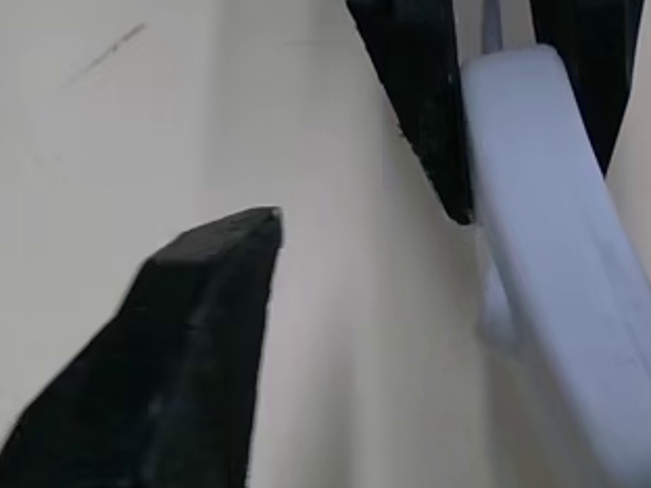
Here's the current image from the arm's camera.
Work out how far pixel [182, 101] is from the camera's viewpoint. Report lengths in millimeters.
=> It's about 183 millimeters away.
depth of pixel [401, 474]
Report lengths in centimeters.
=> Its depth is about 15.9 centimeters.
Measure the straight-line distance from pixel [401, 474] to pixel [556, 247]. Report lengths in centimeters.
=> Around 8.6 centimeters, point to point.
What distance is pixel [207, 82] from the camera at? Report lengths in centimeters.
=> 18.4 centimeters, roughly.
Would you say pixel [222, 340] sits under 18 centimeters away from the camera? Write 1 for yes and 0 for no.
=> 1
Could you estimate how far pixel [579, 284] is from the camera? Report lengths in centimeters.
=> 8.2 centimeters, roughly.
